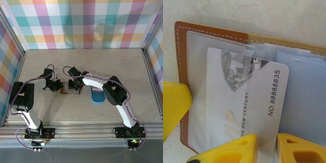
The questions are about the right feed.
In the eye-in-hand camera, the up/down gap between the gripper's aim and the card holder at x=182, y=55 is 1.5 inches up.
The side offset from the fingertips to the card holder at x=182, y=55 works out to 2.4 inches to the left.
Seen from the hand camera, aiming at the white credit card at x=254, y=93 calls for a shift up.
The gripper's remaining advance to be level with the card holder at x=182, y=55 is 1.7 inches.
The axial distance from the jaws to the white credit card at x=254, y=93 is 0.4 inches.
Centering the tool tip on the white credit card at x=254, y=93 calls for a sideways translation of 0.3 inches to the left.
